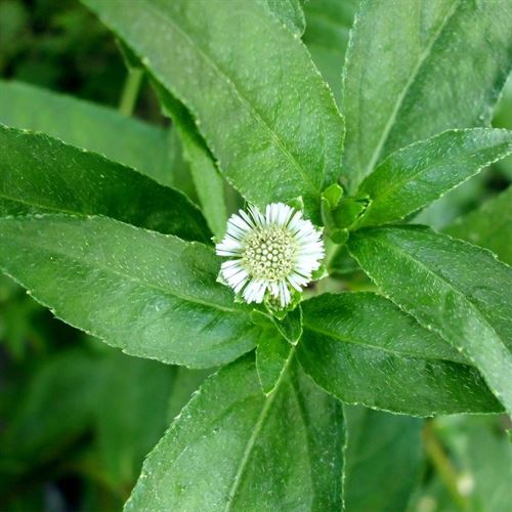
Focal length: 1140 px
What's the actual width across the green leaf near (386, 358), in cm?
0.8 cm
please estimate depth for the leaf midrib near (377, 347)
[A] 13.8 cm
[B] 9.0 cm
B
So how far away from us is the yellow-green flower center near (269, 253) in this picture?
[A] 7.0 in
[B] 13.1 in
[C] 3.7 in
C
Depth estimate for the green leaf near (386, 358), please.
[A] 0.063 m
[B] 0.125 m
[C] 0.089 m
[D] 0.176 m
C
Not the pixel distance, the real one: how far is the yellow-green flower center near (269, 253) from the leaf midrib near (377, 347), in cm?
1.2 cm
